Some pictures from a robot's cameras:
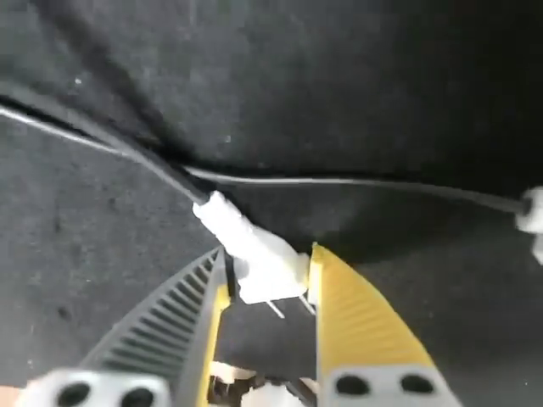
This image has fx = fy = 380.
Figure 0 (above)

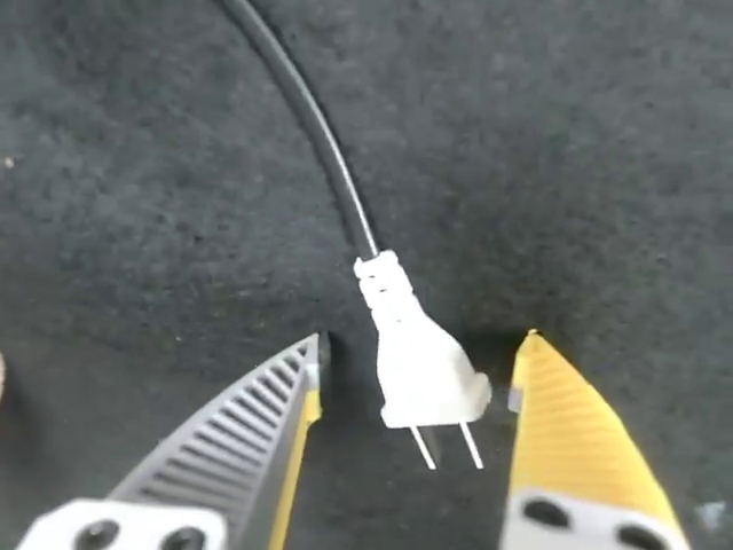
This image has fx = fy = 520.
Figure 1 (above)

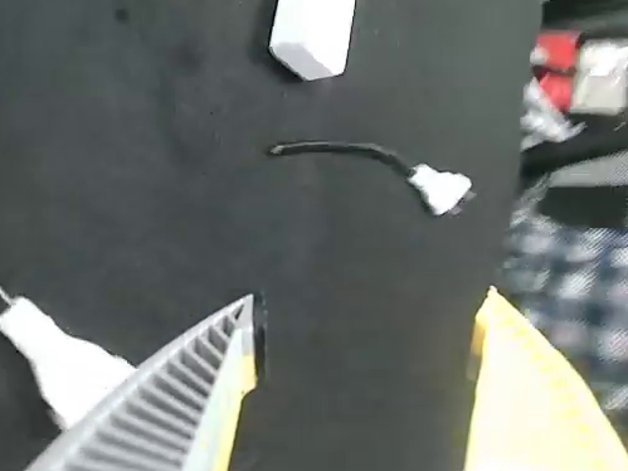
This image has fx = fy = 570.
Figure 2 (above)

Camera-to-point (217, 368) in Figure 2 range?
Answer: I'd estimate 11 cm.
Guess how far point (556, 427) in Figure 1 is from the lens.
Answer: It's roughly 9 cm from the lens.
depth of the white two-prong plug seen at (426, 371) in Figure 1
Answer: The camera is 12 cm from the white two-prong plug seen at (426, 371) in Figure 1.
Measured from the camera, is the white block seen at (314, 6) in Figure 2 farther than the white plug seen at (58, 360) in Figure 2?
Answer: yes
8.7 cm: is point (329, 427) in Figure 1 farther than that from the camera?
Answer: yes
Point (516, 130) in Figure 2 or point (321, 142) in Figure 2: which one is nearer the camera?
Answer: Point (321, 142) in Figure 2 is closest.
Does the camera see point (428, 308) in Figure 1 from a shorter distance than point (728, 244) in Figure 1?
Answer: no
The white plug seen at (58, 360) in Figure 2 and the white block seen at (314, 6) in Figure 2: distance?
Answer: That's roughly 16 cm.
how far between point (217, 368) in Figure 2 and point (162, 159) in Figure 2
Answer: Estimated: 11 cm.
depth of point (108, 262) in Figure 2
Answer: Looks like 18 cm.
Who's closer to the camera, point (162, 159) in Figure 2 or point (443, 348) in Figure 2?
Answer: Point (162, 159) in Figure 2 is closest.
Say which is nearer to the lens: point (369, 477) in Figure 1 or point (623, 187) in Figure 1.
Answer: Point (623, 187) in Figure 1, it seems.
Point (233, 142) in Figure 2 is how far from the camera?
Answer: The depth is 22 cm.
